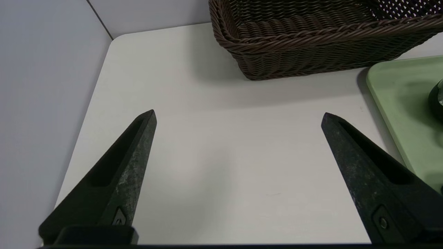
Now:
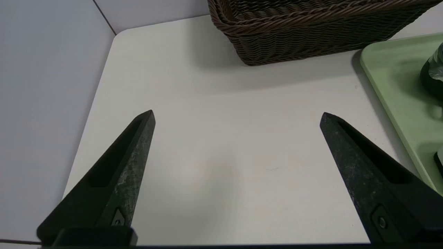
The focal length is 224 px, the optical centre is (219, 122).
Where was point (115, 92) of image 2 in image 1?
[110, 103]
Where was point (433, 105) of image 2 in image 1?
[441, 132]
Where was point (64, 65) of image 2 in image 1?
[57, 75]
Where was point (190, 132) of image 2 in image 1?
[189, 150]
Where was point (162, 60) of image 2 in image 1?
[160, 70]
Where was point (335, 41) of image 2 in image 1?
[341, 59]
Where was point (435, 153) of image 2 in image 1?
[442, 184]
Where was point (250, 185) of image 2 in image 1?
[250, 211]
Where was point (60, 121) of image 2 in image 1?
[51, 134]
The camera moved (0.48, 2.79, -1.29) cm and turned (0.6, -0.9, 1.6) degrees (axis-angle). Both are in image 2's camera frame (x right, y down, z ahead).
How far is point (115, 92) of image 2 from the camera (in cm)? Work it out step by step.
In image 1: (110, 103)
Lens distortion: small
Without the rotation = (110, 103) rotated by (-0.6, 0.9, -1.6) degrees = (114, 108)
Disparity in y = 108 − 92 = 16 px
Pixels from centre = 108 − 122 = -14 px
Depth = (focal length × move down − pixels from centre × move ahead) ÷ disparity = (224 × 2.79 − (-14) × (-1.29)) ÷ 16 = (624.96 − 18.06) ÷ 16 = 606.9 ÷ 16 = 37.9 cm
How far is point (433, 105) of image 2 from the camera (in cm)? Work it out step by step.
In image 1: (441, 132)
Lens distortion: small
Without the rotation = (441, 132) rotated by (-0.6, 0.9, -1.6) degrees = (448, 128)
Disparity in y = 128 − 105 = 23 px
Pixels from centre = 128 − 122 = 6 px
Depth = (focal length × move down − pixels from centre × move ahead) ÷ disparity = (224 × 2.79 − 6 × (-1.29)) ÷ 23 = (624.96 − (-7.74)) ÷ 23 = 632.7 ÷ 23 = 27.5 cm
